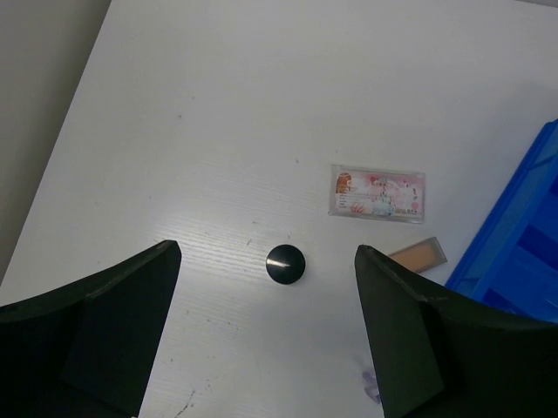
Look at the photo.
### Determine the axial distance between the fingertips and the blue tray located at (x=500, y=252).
Around 4.0 inches forward.

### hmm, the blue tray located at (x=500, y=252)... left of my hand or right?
Right, no doubt.

